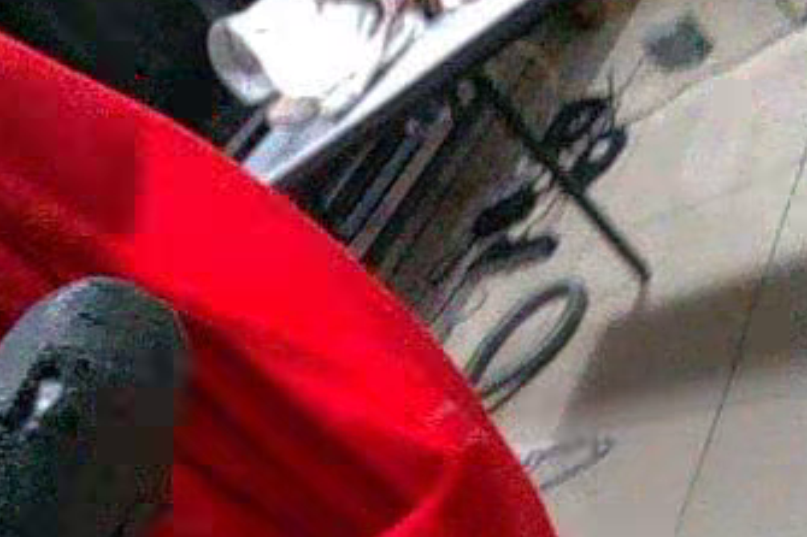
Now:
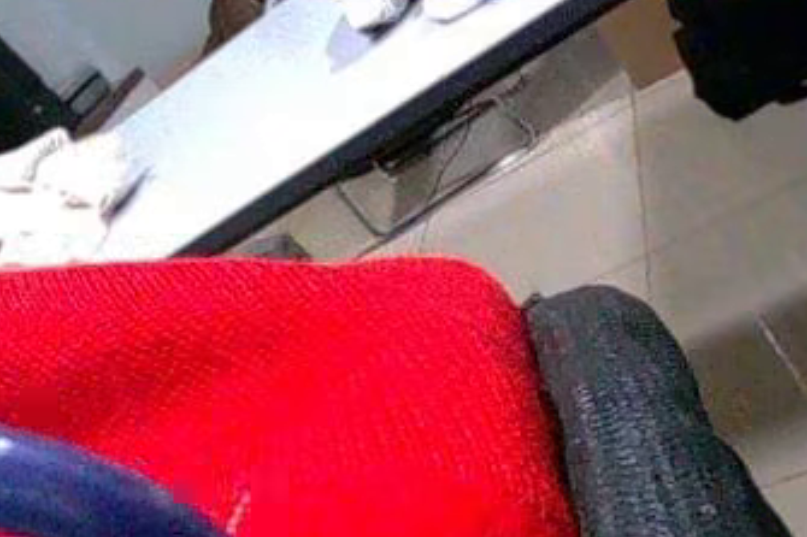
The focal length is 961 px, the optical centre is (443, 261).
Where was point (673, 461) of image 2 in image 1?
on the gripper
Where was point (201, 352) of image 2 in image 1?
moved
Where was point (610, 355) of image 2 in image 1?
on the gripper
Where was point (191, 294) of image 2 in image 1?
moved
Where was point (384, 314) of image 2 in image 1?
moved
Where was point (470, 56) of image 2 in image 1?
out of view
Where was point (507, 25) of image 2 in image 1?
out of view
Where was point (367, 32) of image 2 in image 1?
out of view
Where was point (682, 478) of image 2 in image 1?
on the gripper
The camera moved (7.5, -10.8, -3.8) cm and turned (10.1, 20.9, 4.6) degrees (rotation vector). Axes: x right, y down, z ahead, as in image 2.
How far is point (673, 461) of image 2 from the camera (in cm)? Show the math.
In image 1: it moves with the camera, so can't triangulate
Depth ≈ 6.3 cm
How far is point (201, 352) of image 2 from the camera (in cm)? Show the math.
In image 1: it moved, so can't triangulate
Depth ≈ 7.5 cm
